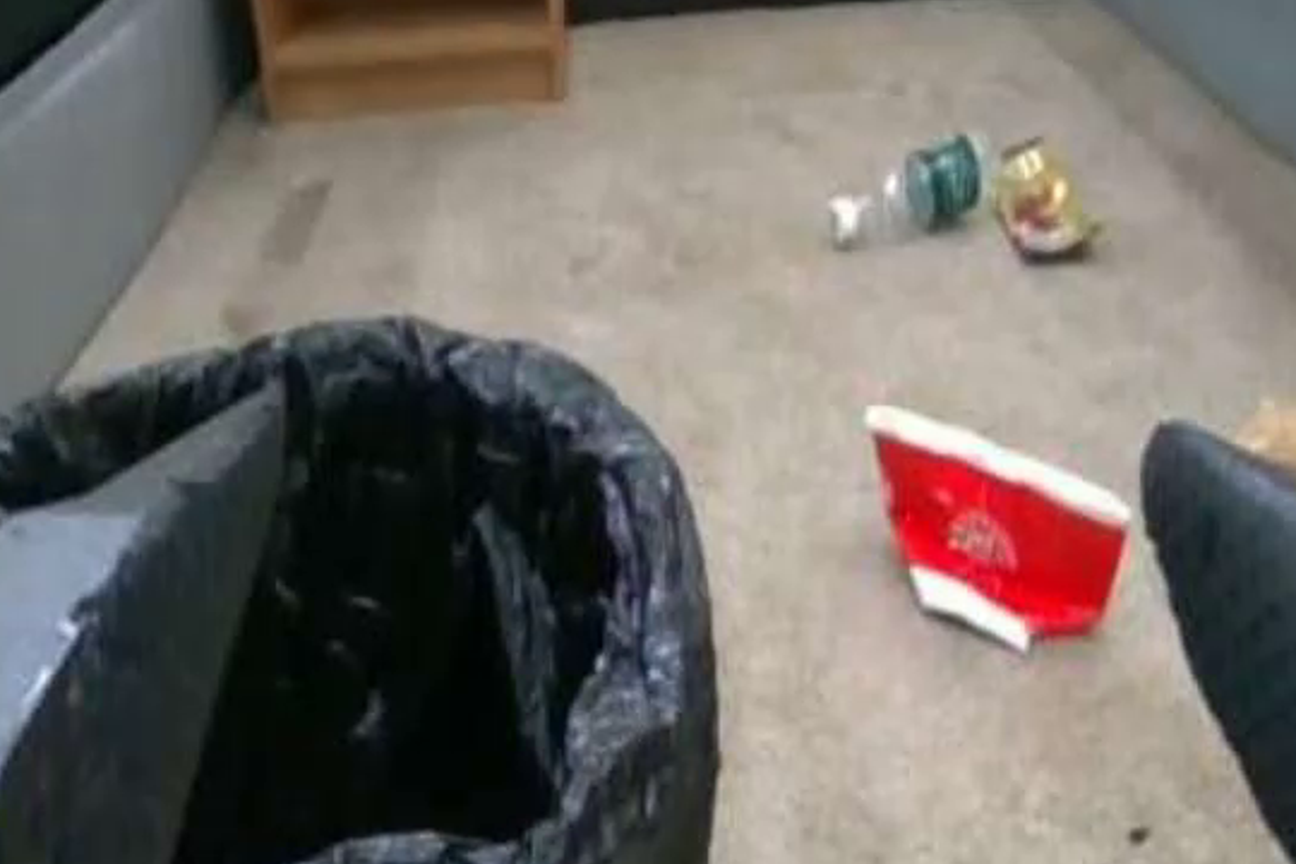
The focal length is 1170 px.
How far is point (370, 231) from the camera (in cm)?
125.2
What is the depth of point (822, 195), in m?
1.264
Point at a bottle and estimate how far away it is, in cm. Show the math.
Position in the image: (937, 190)
Opposite edges: (830, 227), (992, 167)
Size in pixels = √((992 - 830)² + (227 - 167)²) = 173 px
Physical size ≈ 17.0 cm
Depth = focal length × physical size / size in pixels = 1170 × 17.0 / 173 = 115.0 cm
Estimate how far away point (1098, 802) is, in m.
0.629
